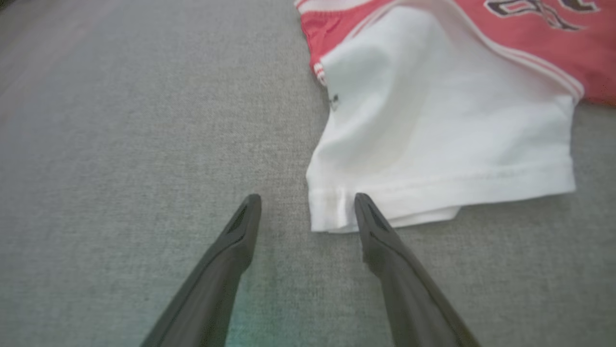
From the viewpoint of this photo, point (75,189) is 117 millimetres away.
The distance of point (223,30) from point (176,56) is about 40 millimetres.
From the viewpoint of this photo, point (513,226) is 99 millimetres away.
Out of point (176,56) and point (287,132), the one further from the camera is point (176,56).
Seen from the camera, point (223,30) lies at a depth of 172 millimetres.
